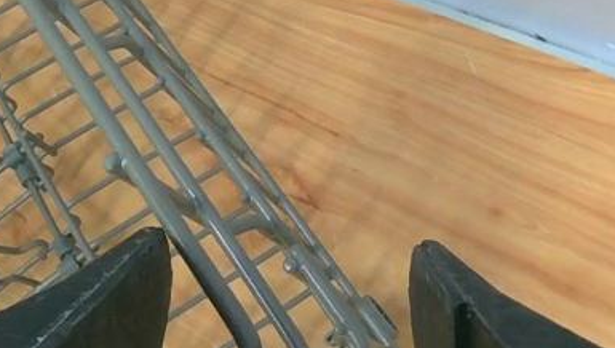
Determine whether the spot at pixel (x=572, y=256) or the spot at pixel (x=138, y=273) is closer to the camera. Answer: the spot at pixel (x=138, y=273)
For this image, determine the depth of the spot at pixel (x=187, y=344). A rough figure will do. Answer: 39 cm
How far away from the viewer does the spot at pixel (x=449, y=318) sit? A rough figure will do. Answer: 10 cm
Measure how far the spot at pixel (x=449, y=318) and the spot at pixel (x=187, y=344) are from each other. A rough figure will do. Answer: 31 cm
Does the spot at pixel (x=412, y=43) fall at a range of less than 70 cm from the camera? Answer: yes
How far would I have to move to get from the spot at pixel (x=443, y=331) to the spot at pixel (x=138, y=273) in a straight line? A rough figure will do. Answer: 5 cm
